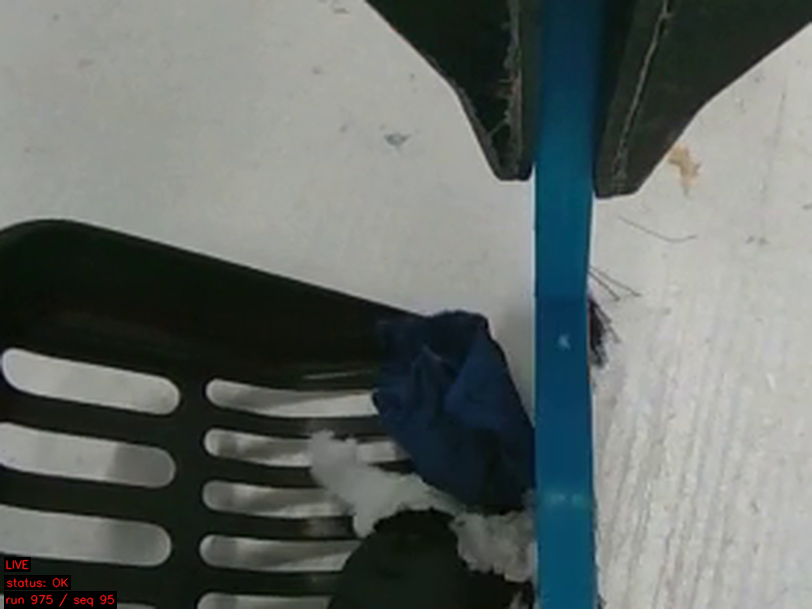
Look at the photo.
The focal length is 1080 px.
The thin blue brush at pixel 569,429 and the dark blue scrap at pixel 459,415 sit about 8 cm from each other.
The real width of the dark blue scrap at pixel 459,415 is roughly 3 cm.
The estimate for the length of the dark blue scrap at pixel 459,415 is 4 cm.
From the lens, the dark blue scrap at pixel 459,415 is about 21 cm away.
